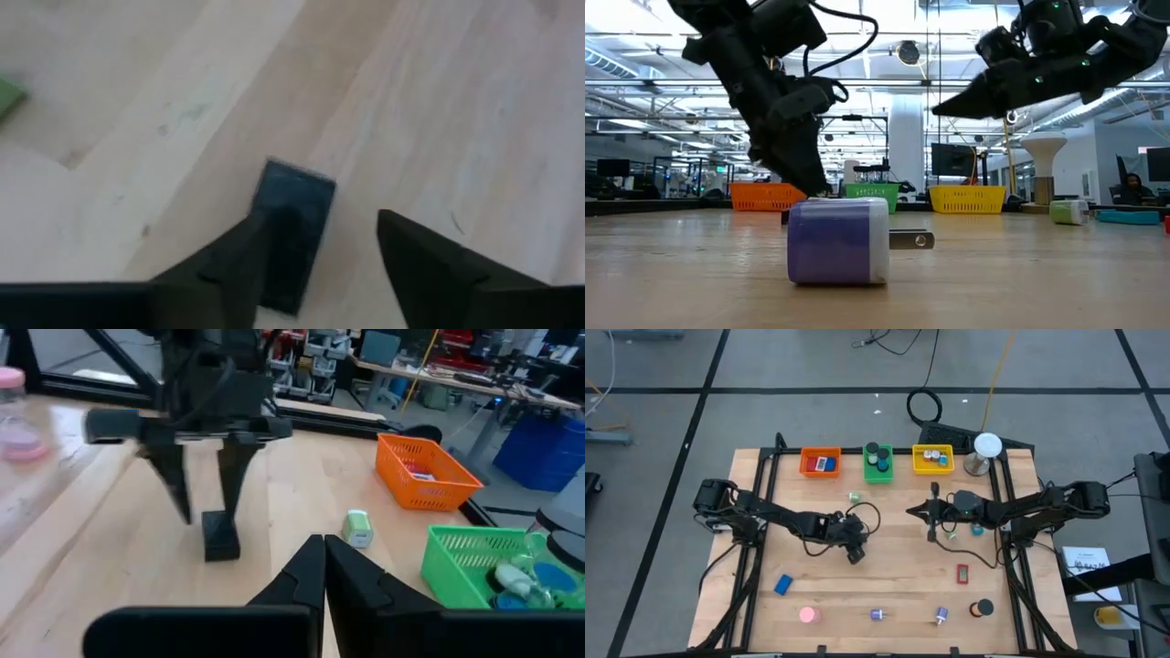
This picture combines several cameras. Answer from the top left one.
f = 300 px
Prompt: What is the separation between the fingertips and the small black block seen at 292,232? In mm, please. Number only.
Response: 17

